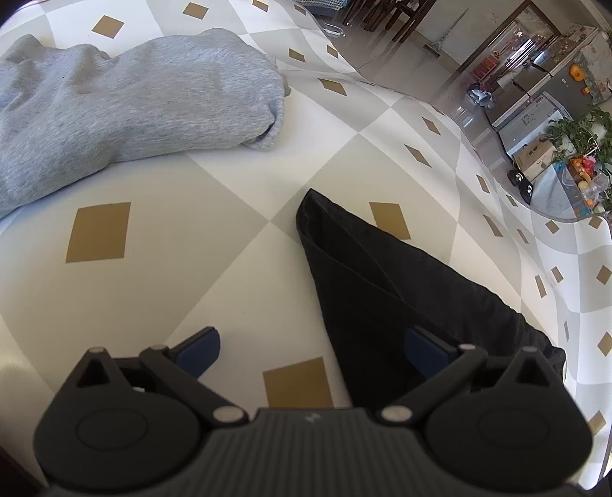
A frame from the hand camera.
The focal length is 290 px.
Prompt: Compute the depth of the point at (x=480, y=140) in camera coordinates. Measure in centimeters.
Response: 184 cm

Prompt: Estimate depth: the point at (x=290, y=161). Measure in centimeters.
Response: 25 cm

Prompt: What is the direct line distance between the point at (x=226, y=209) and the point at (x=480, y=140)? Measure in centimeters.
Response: 236 cm

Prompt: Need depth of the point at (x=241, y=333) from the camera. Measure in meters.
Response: 0.17 m

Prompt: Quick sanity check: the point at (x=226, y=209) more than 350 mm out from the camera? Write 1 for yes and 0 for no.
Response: 0

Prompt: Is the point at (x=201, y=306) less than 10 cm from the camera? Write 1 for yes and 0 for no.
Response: 0

